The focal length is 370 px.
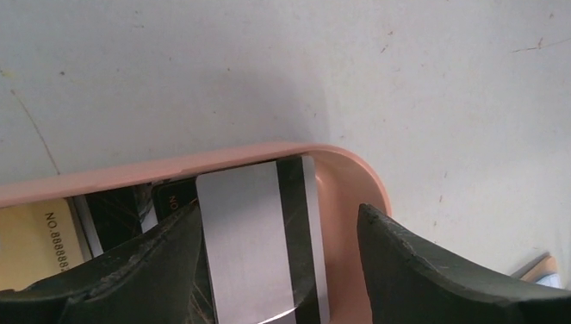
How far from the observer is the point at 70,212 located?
0.13m

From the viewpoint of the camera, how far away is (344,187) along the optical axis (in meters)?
0.18

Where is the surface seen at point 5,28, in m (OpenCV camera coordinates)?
(-0.100, -0.048, 0.130)

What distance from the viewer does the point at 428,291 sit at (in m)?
0.08

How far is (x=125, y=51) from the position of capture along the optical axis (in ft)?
0.48

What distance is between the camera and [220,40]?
0.16 m

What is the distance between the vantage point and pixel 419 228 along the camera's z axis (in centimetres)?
21.9

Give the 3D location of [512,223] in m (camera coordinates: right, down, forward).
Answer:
(0.155, 0.042, 0.253)

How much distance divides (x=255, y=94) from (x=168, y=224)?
77mm

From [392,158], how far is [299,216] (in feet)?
0.23

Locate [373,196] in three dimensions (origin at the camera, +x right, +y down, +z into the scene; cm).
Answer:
(4.0, 1.6, 16.9)

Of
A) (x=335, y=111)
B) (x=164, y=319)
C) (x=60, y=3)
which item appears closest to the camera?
(x=164, y=319)

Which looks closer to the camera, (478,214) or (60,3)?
(60,3)

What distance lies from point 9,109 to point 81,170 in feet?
0.11

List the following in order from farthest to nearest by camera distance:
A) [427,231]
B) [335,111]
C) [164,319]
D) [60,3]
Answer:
[427,231] > [335,111] > [60,3] > [164,319]

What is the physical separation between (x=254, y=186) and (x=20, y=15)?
10.7 centimetres

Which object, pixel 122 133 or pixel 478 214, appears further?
pixel 478 214

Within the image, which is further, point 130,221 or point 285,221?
point 285,221

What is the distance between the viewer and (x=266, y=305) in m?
0.17

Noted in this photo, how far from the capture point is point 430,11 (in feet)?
0.67

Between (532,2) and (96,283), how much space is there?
0.28 m

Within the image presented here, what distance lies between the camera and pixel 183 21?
15.4 cm

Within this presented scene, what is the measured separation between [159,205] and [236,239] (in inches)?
1.38
